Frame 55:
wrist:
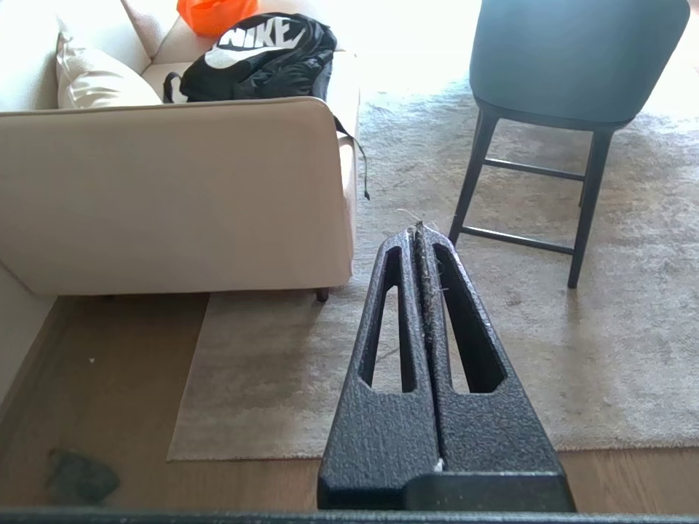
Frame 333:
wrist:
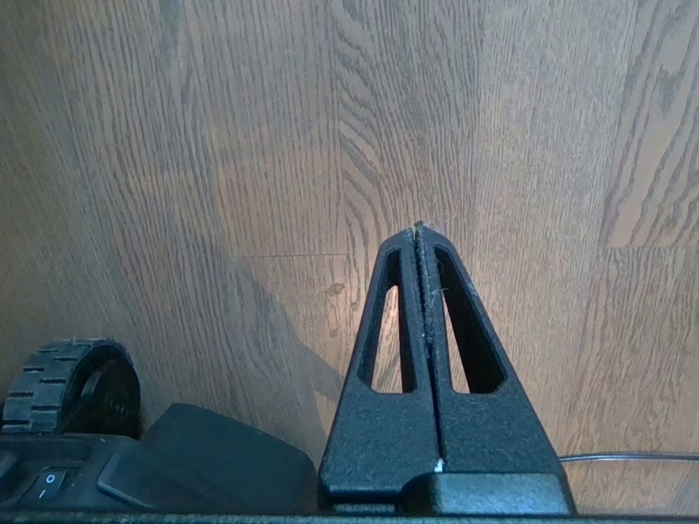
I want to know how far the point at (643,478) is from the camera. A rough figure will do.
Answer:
roughly 0.6 m
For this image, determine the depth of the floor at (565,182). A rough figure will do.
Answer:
roughly 0.4 m
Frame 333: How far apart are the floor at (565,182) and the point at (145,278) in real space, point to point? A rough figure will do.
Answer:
roughly 0.4 m
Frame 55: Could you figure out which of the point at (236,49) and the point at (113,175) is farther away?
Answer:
the point at (236,49)
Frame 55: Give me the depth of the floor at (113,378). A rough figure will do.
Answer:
roughly 1.3 m
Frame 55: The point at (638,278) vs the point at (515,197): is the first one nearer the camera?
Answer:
yes
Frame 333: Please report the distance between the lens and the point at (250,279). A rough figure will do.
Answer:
roughly 0.5 m
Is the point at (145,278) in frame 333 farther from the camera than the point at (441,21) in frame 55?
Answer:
no
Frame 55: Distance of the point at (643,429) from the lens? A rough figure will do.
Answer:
roughly 1.0 m
